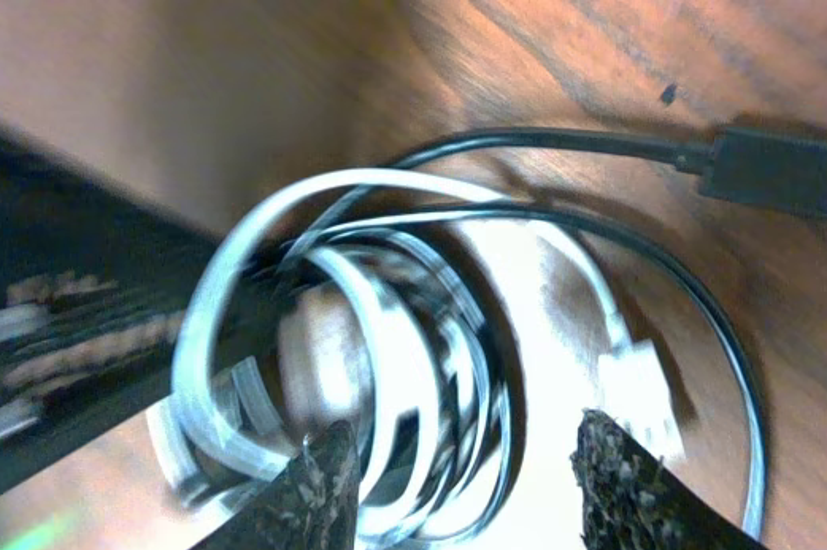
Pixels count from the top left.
How far forward of the tool tip is the plug seen at column 630, row 374, along the tool axis (meters)? Just the number.
0.034
How far left or right of the fingertips is the plug seen at column 630, row 374 (meters)? Just the number. Count left as positive.
-0.043
